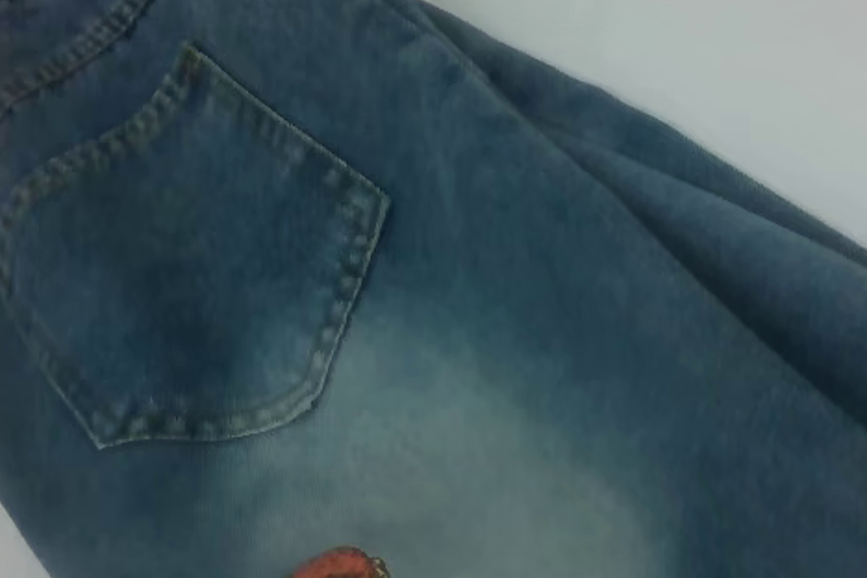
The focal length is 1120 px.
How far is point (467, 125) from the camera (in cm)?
29.9
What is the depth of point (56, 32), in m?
0.372
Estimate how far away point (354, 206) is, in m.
0.308
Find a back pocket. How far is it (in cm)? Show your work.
Position in the image: (184, 258)
Endpoints: (54, 386), (334, 156)
Size in pixels = √((334 - 54)² + (386 - 156)²) = 362 px
True size ≈ 10.2 cm
Distance = focal length × true size / size in pixels = 1120 × 10.2 / 362 = 31.6 cm
